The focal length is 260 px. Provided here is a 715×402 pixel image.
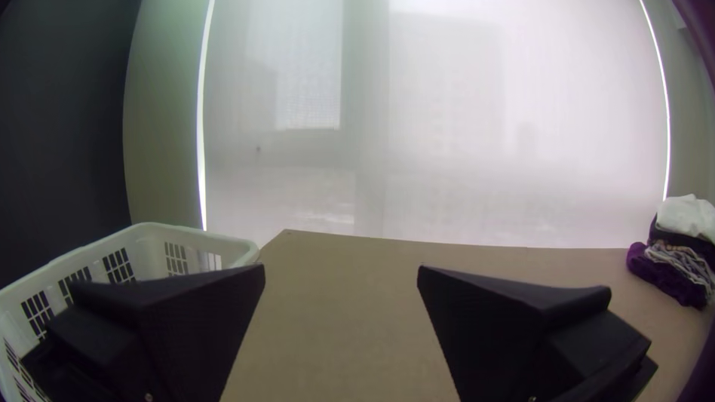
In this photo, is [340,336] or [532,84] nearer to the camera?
[340,336]

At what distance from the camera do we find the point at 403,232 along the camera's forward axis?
0.689 m

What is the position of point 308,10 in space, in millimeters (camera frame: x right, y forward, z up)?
(-127, 585, 544)

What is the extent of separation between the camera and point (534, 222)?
620mm

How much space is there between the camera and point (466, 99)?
0.590 meters

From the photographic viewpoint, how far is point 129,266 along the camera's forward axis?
44.7 centimetres

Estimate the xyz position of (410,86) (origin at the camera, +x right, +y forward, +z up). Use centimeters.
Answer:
(13.8, 60.5, 28.9)

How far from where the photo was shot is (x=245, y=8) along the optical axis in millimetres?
603

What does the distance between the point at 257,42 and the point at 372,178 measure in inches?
20.92

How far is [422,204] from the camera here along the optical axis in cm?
66.5

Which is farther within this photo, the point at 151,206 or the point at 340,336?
the point at 151,206

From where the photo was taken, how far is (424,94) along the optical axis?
605 mm

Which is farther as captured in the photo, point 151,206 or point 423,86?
point 151,206

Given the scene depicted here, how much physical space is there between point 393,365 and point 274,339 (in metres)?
0.130

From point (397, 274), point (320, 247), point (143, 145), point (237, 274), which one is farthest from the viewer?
point (143, 145)

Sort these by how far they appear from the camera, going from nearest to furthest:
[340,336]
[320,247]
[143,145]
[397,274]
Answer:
[340,336] < [397,274] < [320,247] < [143,145]

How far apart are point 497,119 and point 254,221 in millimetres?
753

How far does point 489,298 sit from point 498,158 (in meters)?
0.655

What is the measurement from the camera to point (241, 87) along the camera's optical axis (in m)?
0.668

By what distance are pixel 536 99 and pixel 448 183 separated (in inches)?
14.29

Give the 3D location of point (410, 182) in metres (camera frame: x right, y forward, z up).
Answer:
(0.137, 0.659, 0.048)

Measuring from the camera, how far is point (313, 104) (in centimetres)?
65.1

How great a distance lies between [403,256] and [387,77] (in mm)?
437
